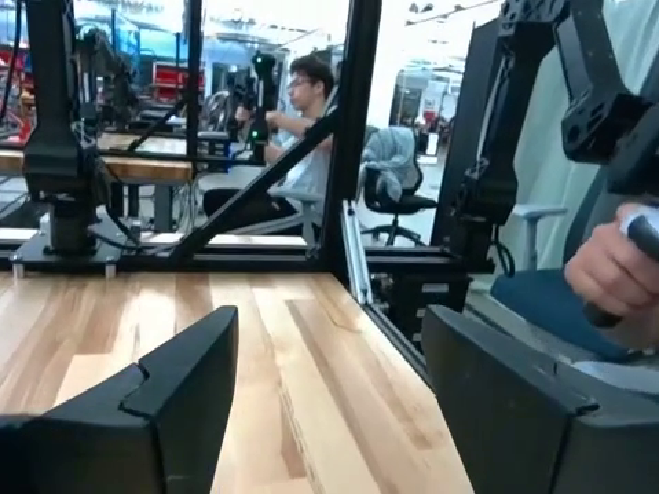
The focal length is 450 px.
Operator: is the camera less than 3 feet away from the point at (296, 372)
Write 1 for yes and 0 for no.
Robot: 1
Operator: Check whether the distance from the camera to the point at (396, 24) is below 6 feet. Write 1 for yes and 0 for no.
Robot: 0
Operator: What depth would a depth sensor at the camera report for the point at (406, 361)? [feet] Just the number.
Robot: 1.5
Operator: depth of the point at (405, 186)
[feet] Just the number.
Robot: 11.8
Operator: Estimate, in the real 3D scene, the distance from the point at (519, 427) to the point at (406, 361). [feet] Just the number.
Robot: 1.3
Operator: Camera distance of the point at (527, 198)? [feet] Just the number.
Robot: 9.2
